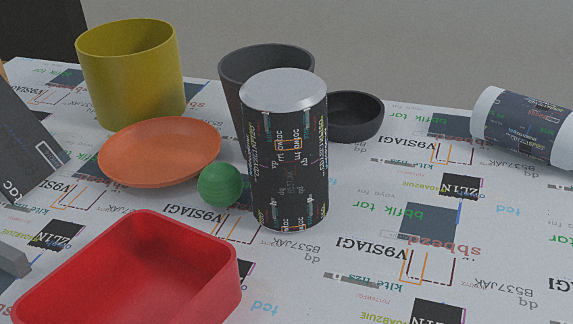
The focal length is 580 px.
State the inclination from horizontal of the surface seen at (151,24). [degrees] 90
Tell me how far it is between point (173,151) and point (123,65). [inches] 3.9
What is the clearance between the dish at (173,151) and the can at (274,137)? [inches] 2.3
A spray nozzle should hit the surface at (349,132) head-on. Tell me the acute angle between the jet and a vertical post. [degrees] 83
